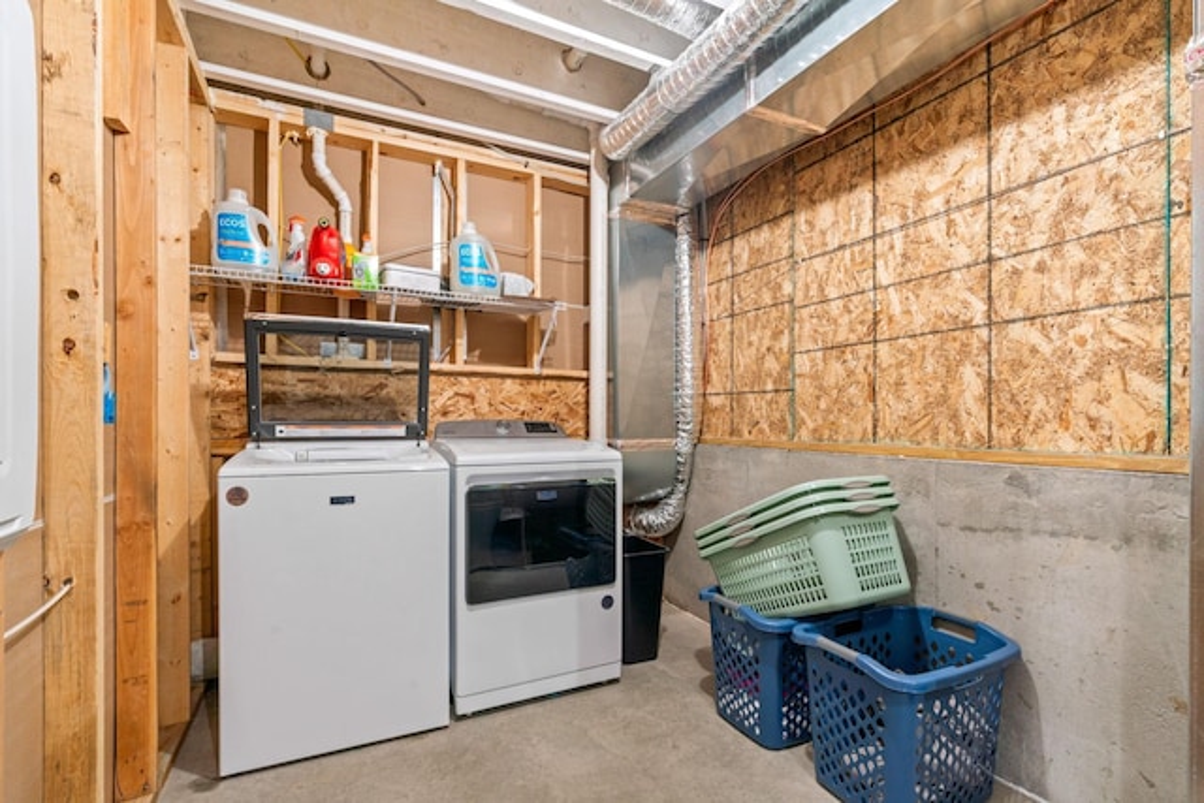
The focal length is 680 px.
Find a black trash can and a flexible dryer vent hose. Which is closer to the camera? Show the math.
Black trash can: pixel (642, 598), depth: about 276.6 cm
Flexible dryer vent hose: pixel (683, 397), depth: about 327.9 cm
Depths: 276.6 < 327.9
Answer: black trash can
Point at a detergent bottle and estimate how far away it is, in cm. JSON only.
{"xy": [243, 236], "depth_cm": 252.0}
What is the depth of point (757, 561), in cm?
218.1
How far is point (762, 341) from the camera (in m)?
2.97
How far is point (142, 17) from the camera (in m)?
1.96
